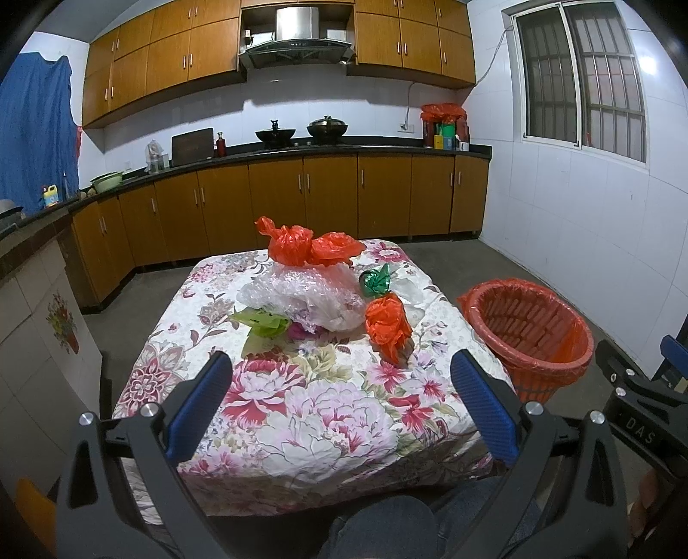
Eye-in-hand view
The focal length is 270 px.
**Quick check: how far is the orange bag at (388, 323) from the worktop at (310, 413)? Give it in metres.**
0.152 meters

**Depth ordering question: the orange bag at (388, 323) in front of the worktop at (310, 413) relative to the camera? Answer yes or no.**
no

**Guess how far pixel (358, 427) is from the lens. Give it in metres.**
0.258 meters

